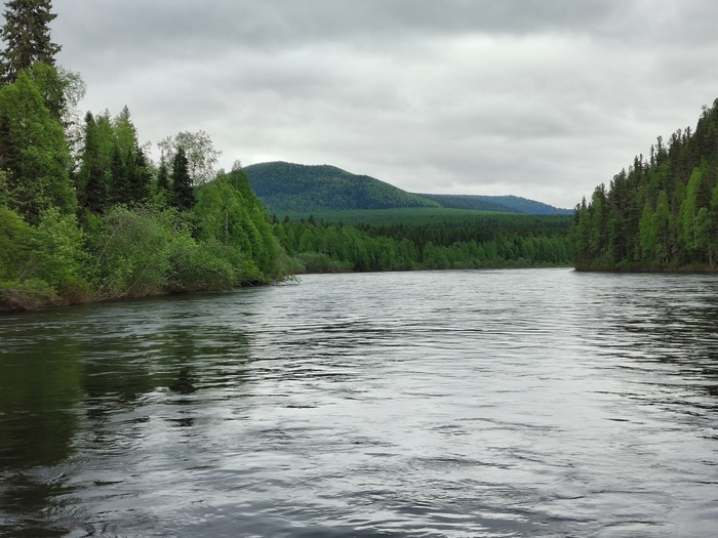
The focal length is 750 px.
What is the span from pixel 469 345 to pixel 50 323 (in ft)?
79.1

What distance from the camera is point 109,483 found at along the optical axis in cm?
1073

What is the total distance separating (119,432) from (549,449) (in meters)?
7.83

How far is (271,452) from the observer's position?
12578 mm

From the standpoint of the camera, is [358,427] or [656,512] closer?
[656,512]

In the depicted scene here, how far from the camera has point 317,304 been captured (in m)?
57.5

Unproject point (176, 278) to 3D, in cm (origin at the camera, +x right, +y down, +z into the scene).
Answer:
(-1829, 93, 7519)

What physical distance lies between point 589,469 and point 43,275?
160 ft

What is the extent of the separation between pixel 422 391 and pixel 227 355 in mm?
10291

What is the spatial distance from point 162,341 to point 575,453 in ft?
73.0

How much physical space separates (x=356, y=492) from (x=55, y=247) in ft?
152

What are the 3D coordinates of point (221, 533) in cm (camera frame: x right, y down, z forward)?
(-161, 309, 873)

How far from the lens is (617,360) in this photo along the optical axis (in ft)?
78.4

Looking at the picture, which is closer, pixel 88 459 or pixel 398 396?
pixel 88 459

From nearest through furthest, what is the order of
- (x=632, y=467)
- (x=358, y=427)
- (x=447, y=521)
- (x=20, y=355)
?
(x=447, y=521)
(x=632, y=467)
(x=358, y=427)
(x=20, y=355)

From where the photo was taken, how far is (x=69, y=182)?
6669 cm

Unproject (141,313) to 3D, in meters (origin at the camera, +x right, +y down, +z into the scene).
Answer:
(-14.07, 2.85, 48.31)

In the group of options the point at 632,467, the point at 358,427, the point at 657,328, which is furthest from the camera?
the point at 657,328

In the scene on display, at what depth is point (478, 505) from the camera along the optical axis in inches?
379

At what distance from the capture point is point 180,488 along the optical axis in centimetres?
1045

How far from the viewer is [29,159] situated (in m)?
63.2

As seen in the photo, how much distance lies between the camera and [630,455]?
39.5ft

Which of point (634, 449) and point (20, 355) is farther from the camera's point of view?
point (20, 355)
